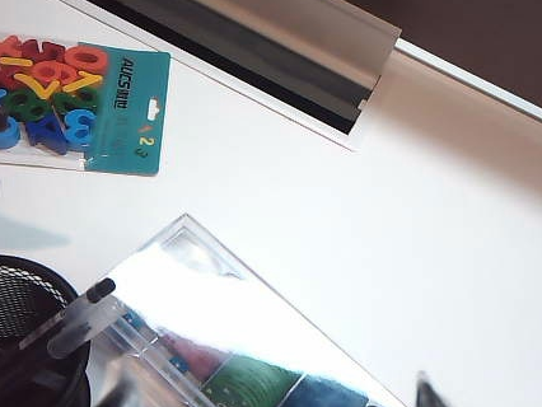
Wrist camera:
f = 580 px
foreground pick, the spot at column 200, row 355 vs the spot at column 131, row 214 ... the spot at column 200, row 355
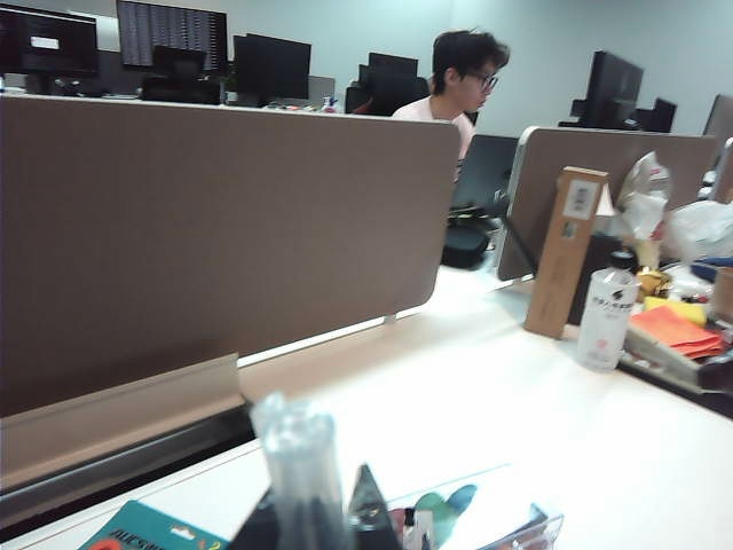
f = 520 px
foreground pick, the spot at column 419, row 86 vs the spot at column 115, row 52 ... the spot at column 419, row 86
